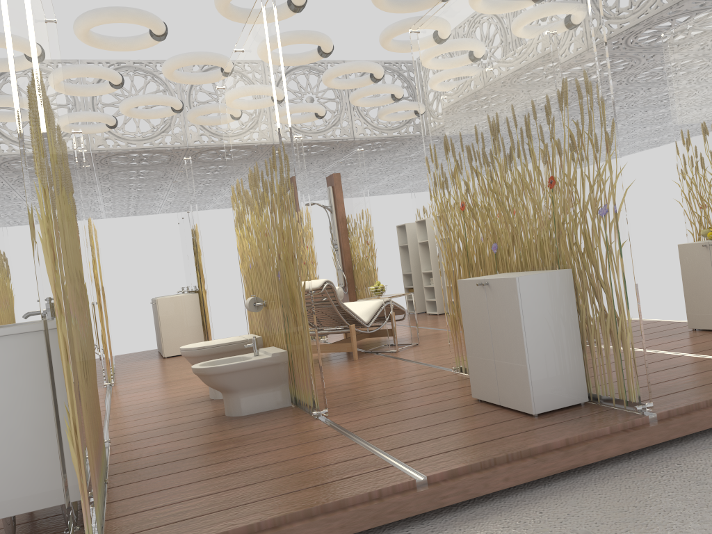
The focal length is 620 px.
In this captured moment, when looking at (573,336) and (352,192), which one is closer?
(573,336)

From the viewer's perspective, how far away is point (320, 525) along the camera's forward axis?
90.3 inches

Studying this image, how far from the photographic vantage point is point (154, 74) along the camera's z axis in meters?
8.36

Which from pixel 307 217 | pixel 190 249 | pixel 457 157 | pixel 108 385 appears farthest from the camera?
pixel 190 249

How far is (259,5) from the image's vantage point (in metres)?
3.78

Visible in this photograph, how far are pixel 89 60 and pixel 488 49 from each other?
6.26 meters

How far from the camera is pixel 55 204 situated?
206 cm

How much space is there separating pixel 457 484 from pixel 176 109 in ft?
20.0

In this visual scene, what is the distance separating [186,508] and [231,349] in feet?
7.54

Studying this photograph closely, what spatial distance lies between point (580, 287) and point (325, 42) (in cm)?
370

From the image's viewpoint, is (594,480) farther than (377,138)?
No

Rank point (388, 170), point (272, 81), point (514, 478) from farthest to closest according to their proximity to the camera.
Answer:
point (388, 170), point (272, 81), point (514, 478)

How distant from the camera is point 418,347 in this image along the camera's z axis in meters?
6.20

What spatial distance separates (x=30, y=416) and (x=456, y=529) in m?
1.68

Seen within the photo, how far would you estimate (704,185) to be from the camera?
5287 millimetres

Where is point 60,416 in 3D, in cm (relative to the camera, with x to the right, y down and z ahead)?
(-98, 50, 205)

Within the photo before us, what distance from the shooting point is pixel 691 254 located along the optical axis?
5.06m

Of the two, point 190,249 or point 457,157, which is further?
point 190,249

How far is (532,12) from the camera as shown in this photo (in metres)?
3.34

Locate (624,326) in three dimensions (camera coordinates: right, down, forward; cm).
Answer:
(130, 29, 299)

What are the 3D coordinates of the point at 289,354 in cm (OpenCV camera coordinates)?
(-44, 58, 411)

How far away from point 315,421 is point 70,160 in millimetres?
2015

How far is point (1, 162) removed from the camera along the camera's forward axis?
7.93 metres
